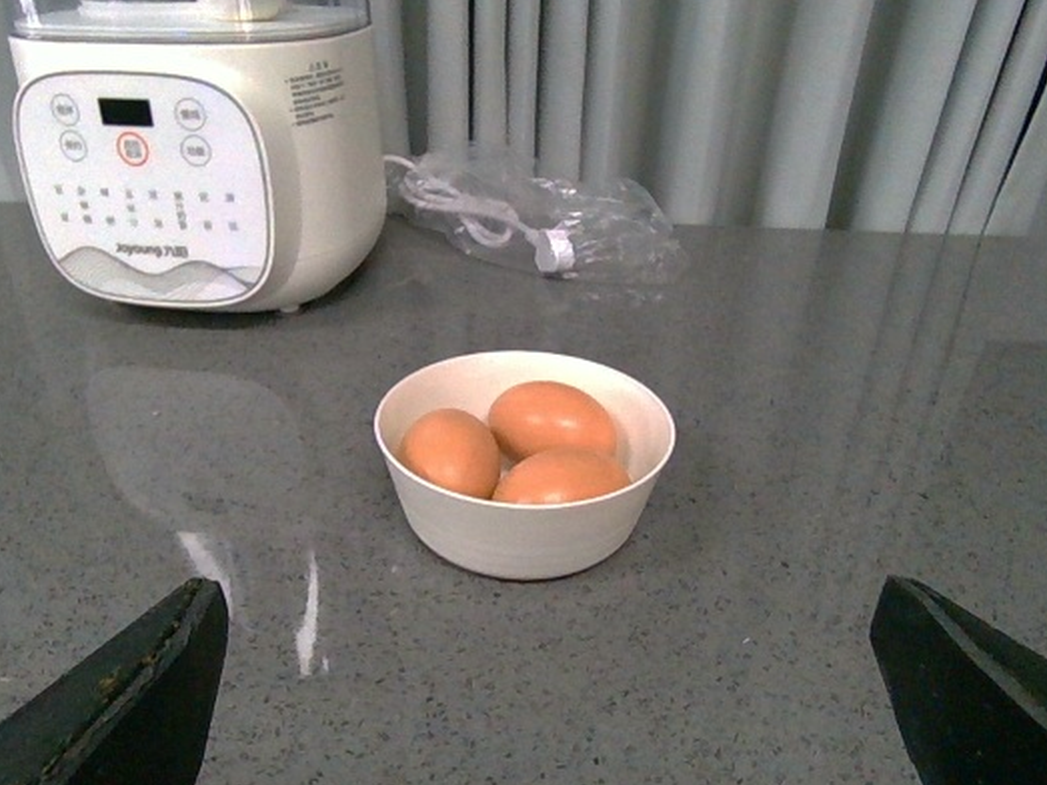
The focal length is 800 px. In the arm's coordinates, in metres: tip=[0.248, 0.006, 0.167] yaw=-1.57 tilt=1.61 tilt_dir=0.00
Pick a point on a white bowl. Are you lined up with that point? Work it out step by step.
White bowl: at (527, 517)
Going straight down, the gripper lands: below the picture
Offset right in the picture ~ 0.010 m
Offset up in the picture ~ 0.152 m
Picture right, in the arm's axes = (cos(yaw), sin(yaw)) = (cos(-1.57), sin(-1.57)) = (0.001, -1.000)
Picture up, in the arm's axes = (-sin(yaw), cos(yaw)) = (1.000, 0.001)
Move = offset right * picture right + offset up * picture up = 0.010 * (0.001, -1.000) + 0.152 * (1.000, 0.001) = (0.152, -0.010) m
Target = tip + move = (0.248, 0.006) + (0.152, -0.010) = (0.400, -0.004) m
Length of the move = sqrt(0.152**2 + (-0.010)**2) = 0.152 m
Lined up (within 0.02 m)? 0.152 >= 0.02, so no
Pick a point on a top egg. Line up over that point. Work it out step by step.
Top egg: at (553, 419)
Going straight down, the gripper lands: below the picture
Offset right in the picture ~ 0.025 m
Offset up in the picture ~ 0.225 m
Picture right, in the arm's axes = (cos(yaw), sin(yaw)) = (cos(-1.57), sin(-1.57)) = (0.001, -1.000)
Picture up, in the arm's axes = (-sin(yaw), cos(yaw)) = (1.000, 0.001)
Move = offset right * picture right + offset up * picture up = 0.025 * (0.001, -1.000) + 0.225 * (1.000, 0.001) = (0.225, -0.025) m
Target = tip + move = (0.248, 0.006) + (0.225, -0.025) = (0.473, -0.019) m
Length of the move = sqrt(0.225**2 + (-0.025)**2) = 0.226 m
Lined up to begin with (within 0.02 m)? 0.226 >= 0.02, so no
